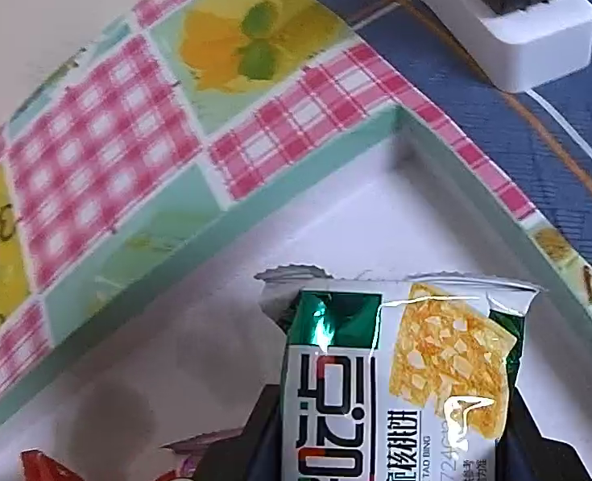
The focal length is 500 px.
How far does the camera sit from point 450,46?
0.211 meters

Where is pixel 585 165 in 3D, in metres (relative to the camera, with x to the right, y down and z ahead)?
(0.108, -0.030, 0.162)

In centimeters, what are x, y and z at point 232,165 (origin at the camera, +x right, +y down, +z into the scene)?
(-3.0, -3.5, 22.9)

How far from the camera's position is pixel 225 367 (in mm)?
185

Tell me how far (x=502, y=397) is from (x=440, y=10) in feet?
0.614

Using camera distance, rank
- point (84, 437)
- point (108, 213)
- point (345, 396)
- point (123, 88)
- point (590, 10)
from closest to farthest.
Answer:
point (345, 396), point (590, 10), point (84, 437), point (108, 213), point (123, 88)

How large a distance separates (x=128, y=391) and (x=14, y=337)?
0.106 m

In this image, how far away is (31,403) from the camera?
0.667 feet

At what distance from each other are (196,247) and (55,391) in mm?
103

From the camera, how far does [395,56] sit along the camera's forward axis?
22.0 centimetres

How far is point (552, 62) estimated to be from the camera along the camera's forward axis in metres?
0.174

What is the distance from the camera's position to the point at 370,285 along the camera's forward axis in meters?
0.108

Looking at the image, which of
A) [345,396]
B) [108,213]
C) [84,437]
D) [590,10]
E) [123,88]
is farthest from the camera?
[123,88]

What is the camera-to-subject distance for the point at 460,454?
3.59 inches

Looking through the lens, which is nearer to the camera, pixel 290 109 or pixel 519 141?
pixel 519 141

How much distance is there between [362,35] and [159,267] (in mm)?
150

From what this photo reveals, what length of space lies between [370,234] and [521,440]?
0.356ft

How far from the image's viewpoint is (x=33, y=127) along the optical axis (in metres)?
0.306

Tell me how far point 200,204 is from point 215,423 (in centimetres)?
9.9

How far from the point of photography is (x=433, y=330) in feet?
0.336

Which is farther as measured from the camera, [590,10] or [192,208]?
[192,208]

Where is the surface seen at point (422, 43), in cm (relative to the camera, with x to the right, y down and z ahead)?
(5.7, -9.4, 21.7)

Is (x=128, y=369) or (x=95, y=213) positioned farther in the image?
(x=95, y=213)
